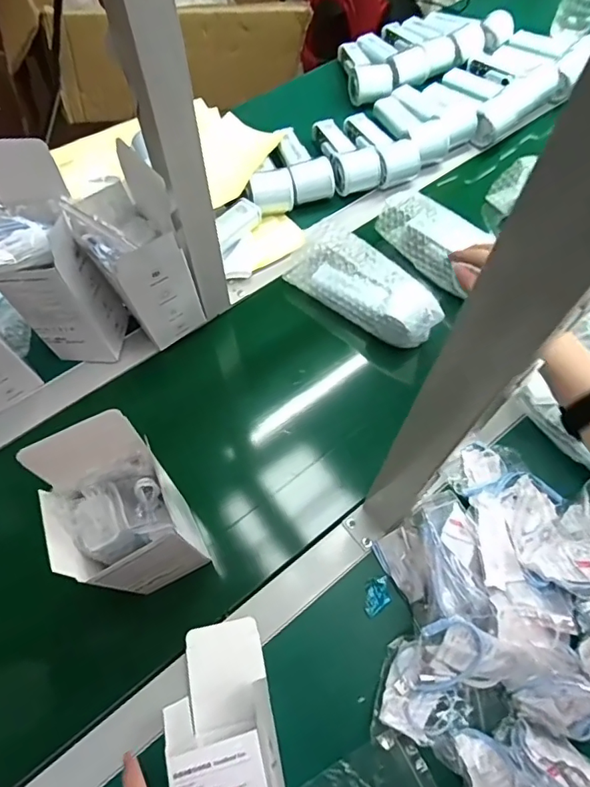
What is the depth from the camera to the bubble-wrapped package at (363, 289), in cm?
62.8
